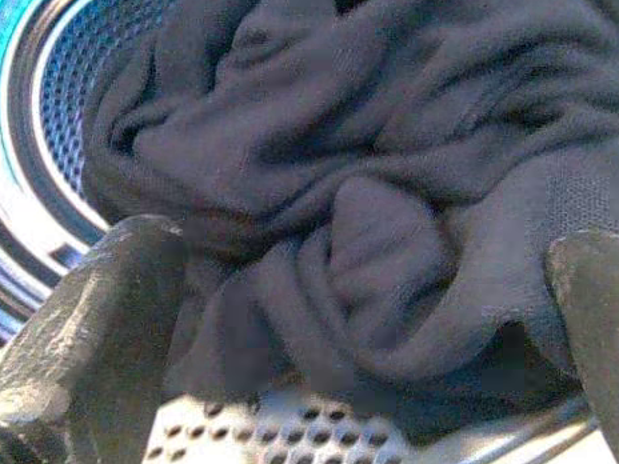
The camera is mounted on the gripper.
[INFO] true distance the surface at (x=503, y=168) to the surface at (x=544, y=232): 0.9 inches.
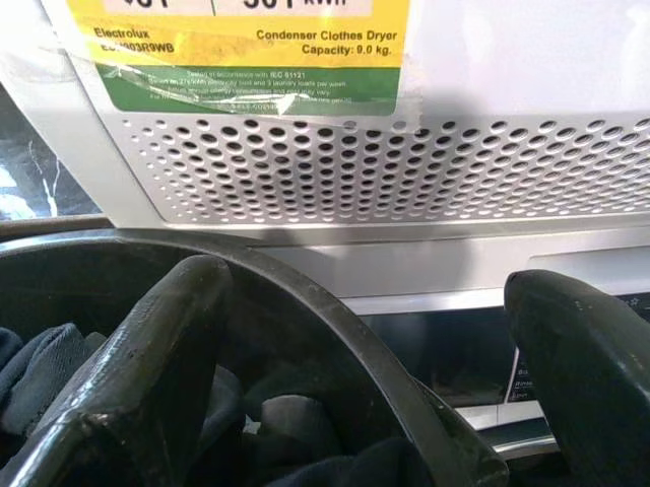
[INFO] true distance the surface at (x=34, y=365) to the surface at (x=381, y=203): 7.0 inches.
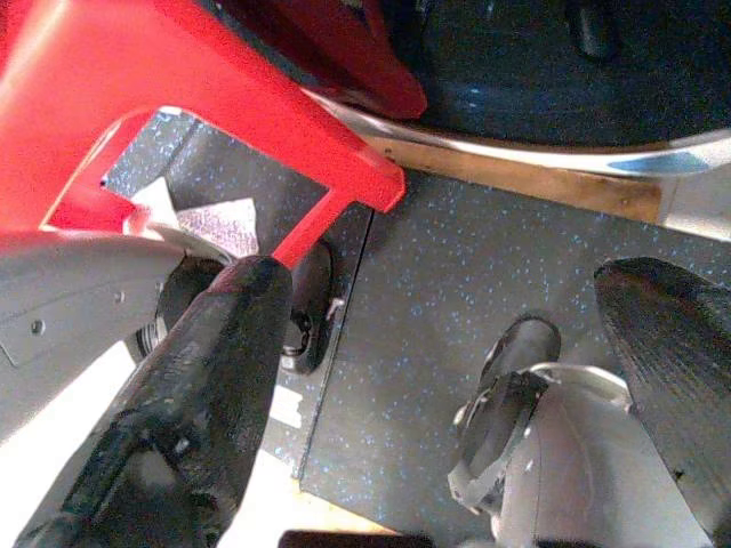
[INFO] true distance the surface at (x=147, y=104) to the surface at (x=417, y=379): 18.2 inches.
